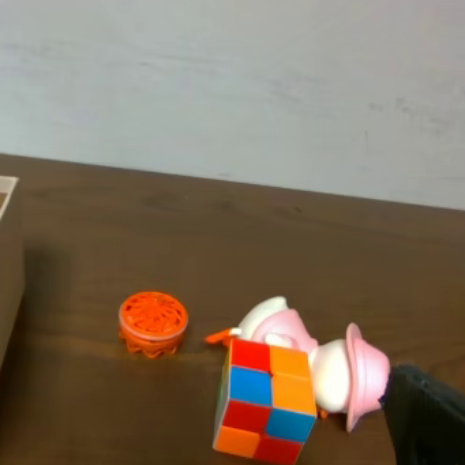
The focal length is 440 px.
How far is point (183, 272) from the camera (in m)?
0.423
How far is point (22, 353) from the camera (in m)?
0.313
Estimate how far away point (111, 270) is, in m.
0.410
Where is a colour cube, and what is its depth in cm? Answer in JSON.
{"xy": [266, 407], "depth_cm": 24.1}
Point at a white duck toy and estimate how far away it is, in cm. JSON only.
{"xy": [348, 363], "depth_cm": 28.3}
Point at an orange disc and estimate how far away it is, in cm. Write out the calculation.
Position in the image: (154, 317)
Endpoints: (120, 324), (186, 324)
Size in the image = 186 - 120 = 66 px
True size: about 4.8 cm
Depth = focal length * true size / size in the image = 440 * 4.8 / 66 = 32.0 cm
